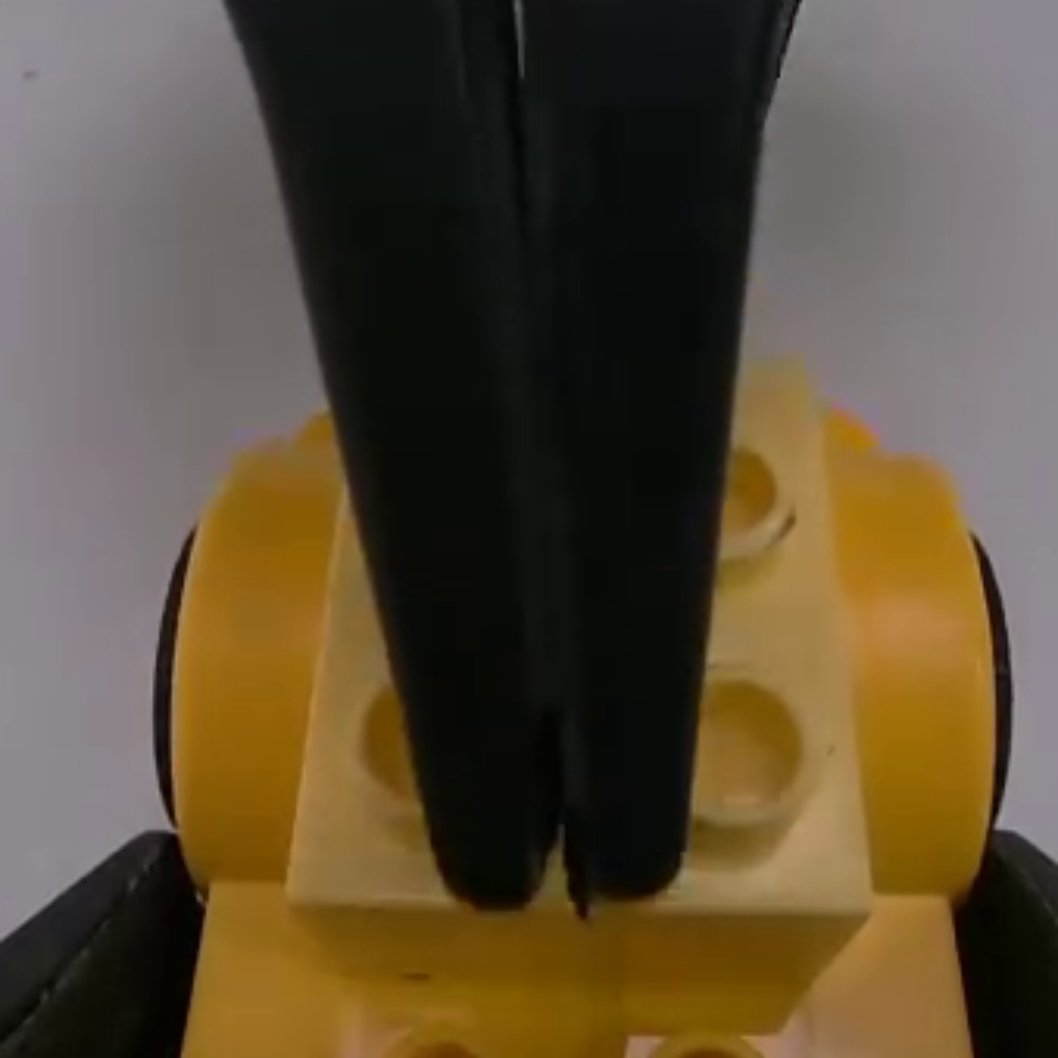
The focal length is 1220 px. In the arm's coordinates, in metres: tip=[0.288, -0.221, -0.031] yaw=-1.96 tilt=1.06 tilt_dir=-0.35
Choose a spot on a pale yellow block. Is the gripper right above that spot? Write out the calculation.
Pale yellow block: pixel (781, 875)
Going straight down, the gripper lands at: (563, 906)
Gap right in the image ≈ 0.014 m
Gap up in the image ≈ -0.005 m, after correcting for the viewing angle (in raw pixels, the point is above the landing spot)
Image right, in the arm's axes = (cos(yaw), sin(yaw)) = (cos(-1.96), sin(-1.96)) = (-0.379, -0.925)
Image up, in the arm's axes = (-sin(yaw), cos(yaw)) = (0.925, -0.379)
Move = gap right × image right + gap up × image up = 0.014 × (-0.379, -0.925) + (-0.005) × (0.925, -0.379) = (-0.010, -0.011) m
Target = tip + move = (0.288, -0.221) + (-0.010, -0.011) = (0.278, -0.232) m
Length of the move = √((-0.010)² + (-0.011)²) = 0.015 m
Lined up (within 0.02 m)? 0.015 < 0.02, so yes
